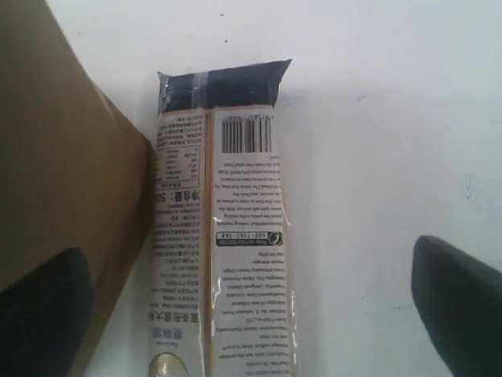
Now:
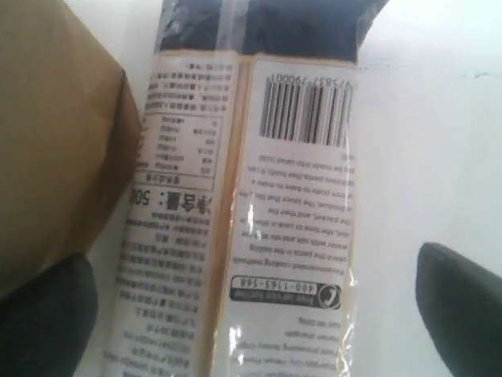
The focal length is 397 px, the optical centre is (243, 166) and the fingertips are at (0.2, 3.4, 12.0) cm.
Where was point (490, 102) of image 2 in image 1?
[369, 113]
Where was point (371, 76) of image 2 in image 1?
[294, 108]
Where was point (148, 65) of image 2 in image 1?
[155, 122]
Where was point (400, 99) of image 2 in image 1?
[313, 119]
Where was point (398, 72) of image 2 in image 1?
[311, 103]
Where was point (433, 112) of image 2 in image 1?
[335, 124]
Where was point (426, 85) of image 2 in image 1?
[328, 108]
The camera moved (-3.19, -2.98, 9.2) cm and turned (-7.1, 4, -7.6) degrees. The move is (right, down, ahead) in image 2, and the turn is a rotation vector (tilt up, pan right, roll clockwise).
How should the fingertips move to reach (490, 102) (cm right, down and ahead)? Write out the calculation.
Match in image 1: (369, 113)
Lens distortion: small
Corrected for the turn = (369, 113) rotated by (7.1, -4, 7.6) degrees = (351, 79)
Disparity in x = 351 - 490 = -139 px
Pixels from centre = 351 - 243 = 108 px
Depth = (focal length * move right - pixels from centre * move ahead) / disparity = (397 * (-3.19) - 108 * 9.2) / (-139) = (-1266.43 - 993.6) / (-139) = -2260.03 / (-139) = 16.3 cm
Right of the camera = (x - centre x) * depth / focal length = (490 - 243) * 16.3 / 397 = 10.1 cm
Down from the camera = (y - centre y) * depth / focal length = (102 - 166) * 16.3 / 397 = -2.6 cm
Offset = (right, down, depth) - fingertips = (10.1, -2.6, 16.3) - (0.2, 3.4, 12.0) = (9.9, -6.0, 4.3) cm
Between the fingers? no
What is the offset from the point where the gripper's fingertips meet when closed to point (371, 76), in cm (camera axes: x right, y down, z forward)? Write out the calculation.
Match in image 1: (294, 108)
Lens distortion: small
Corrected for the turn = (294, 108) rotated by (7.1, -4, 7.6) degrees = (278, 63)
Disparity in x = 278 - 371 = -93 px
Pixels from centre = 278 - 243 = 35 px
Depth = (focal length * move right - pixels from centre * move ahead) / disparity = (397 * (-3.19) - 35 * 9.2) / (-93) = (-1266.43 - 322) / (-93) = -1588.43 / (-93) = 17.1 cm
Right of the camera = (x - centre x) * depth / focal length = (371 - 243) * 17.1 / 397 = 5.5 cm
Down from the camera = (y - centre y) * depth / focal length = (76 - 166) * 17.1 / 397 = -3.9 cm
Offset = (right, down, depth) - fingertips = (5.5, -3.9, 17.1) - (0.2, 3.4, 12.0) = (5.3, -7.3, 5.1) cm
Between the fingers? no
